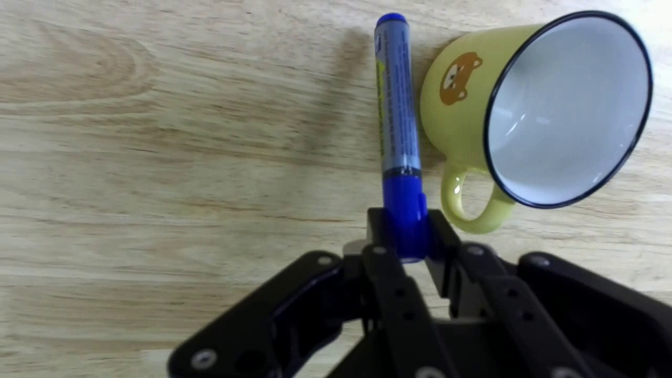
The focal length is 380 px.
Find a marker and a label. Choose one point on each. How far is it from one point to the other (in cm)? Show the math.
Marker: at (405, 201), depth ~ 16.4 cm
Label: at (397, 125), depth ~ 17.7 cm
Difference across the image ~ 3.5 cm
Depth difference = 17.7 - 16.4 = 1.3 cm
Distance = sqrt(difference across the image**2 + depth difference**2) = sqrt(3.5**2 + 1.3**2) = 3.7 cm
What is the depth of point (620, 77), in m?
0.201
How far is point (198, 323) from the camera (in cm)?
27.5
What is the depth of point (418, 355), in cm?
7.5
